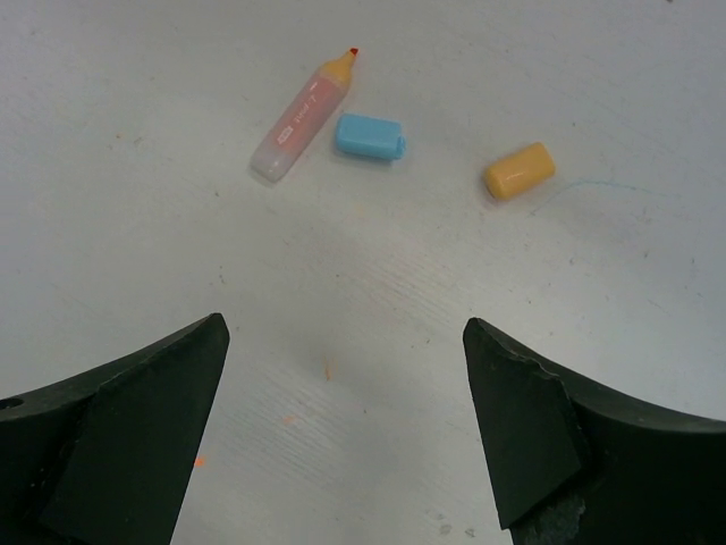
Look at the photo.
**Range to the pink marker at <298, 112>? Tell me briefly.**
28.4 cm, roughly.

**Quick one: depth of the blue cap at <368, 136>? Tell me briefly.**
About 27.7 cm.

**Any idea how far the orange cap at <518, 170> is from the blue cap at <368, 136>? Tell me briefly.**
Just about 9.6 cm.

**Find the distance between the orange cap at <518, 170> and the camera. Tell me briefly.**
Estimated at 27.4 cm.

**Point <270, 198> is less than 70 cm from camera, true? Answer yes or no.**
yes

